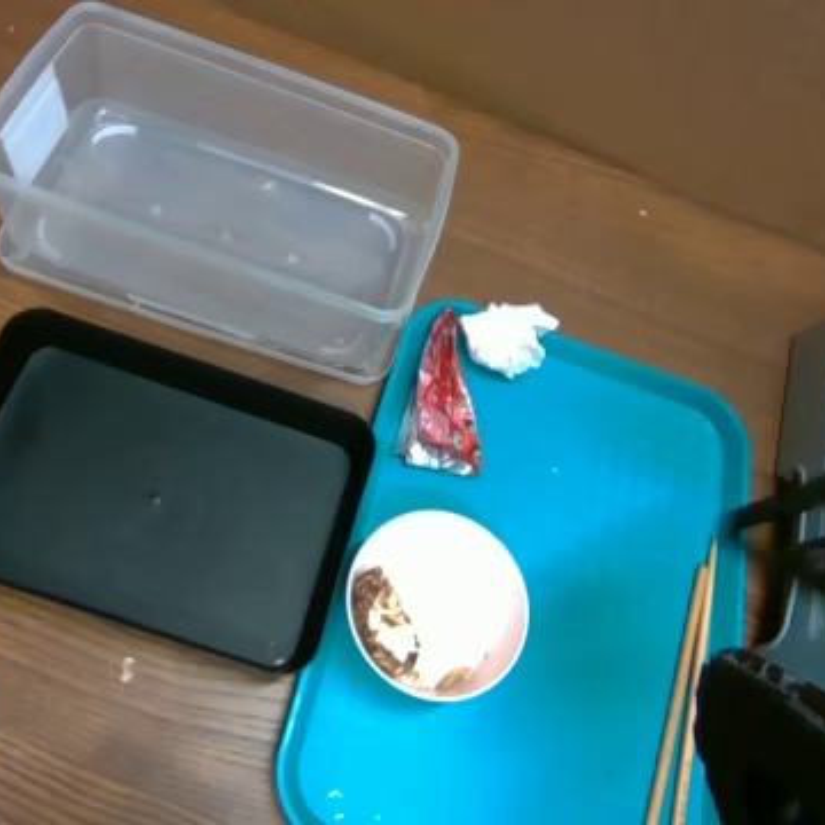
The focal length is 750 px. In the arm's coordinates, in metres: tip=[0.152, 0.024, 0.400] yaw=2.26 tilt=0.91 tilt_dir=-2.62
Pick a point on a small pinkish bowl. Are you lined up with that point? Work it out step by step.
Small pinkish bowl: at (438, 541)
Going straight down, the gripper lands at: (202, 739)
Gap right in the image ≈ 0.148 m
Gap up in the image ≈ 0.126 m
Image right, in the arm's axes = (cos(yaw), sin(yaw)) = (cos(2.26), sin(2.26)) = (-0.636, 0.772)
Image up, in the arm's axes = (-sin(yaw), cos(yaw)) = (-0.772, -0.636)
Move = gap right × image right + gap up × image up = 0.148 × (-0.636, 0.772) + 0.126 × (-0.772, -0.636) = (-0.191, 0.034) m
Goal = tip + move = (0.152, 0.024) + (-0.191, 0.034) = (-0.039, 0.058) m
Distance to move = √((-0.191)² + 0.034²) = 0.194 m
Lined up (within 0.02 m)? 0.194 ≥ 0.02, so no
